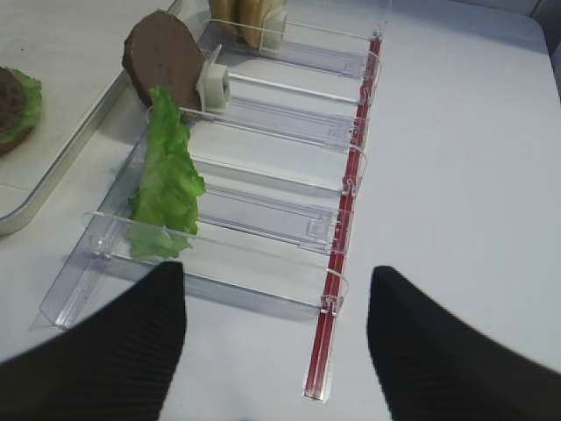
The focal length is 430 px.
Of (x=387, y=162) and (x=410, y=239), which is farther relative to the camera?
(x=387, y=162)

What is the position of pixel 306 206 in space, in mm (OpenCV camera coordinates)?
(19, 8, 347)

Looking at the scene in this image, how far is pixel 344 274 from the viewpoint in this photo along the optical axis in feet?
1.031

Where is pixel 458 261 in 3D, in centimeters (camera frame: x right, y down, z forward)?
(13.3, 4.9, 32.7)

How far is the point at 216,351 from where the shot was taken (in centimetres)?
27.6

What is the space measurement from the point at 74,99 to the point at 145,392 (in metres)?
0.368

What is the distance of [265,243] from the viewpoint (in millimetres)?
325

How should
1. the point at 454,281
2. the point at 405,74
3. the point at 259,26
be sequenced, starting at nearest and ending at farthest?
the point at 454,281
the point at 259,26
the point at 405,74

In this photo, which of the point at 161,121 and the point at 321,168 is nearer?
the point at 161,121

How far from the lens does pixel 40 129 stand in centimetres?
37.1

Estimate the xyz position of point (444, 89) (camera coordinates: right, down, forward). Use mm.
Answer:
(169, -113, 449)

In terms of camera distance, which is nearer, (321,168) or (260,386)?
(260,386)

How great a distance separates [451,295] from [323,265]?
94 millimetres

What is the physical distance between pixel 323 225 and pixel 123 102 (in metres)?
0.223

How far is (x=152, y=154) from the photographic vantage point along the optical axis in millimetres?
280

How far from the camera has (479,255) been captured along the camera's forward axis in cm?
33.2

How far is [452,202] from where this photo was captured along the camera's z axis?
0.361 m

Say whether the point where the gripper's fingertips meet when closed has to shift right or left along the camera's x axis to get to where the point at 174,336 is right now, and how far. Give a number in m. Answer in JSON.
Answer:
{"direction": "left", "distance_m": 0.027}

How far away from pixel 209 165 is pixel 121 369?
0.976 ft

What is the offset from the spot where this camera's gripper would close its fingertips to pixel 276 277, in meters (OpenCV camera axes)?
(-0.004, 0.033, 0.186)

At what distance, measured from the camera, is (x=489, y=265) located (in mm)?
327

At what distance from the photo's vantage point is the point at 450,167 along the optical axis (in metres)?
0.385

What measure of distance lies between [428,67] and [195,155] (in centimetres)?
27.5

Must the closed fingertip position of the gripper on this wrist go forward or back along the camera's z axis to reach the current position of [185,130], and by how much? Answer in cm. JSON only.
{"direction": "forward", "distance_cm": 13.3}

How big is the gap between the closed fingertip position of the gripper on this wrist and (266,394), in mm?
170

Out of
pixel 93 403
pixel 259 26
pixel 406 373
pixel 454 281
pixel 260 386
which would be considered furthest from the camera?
pixel 259 26

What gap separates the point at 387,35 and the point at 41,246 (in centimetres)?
41.4
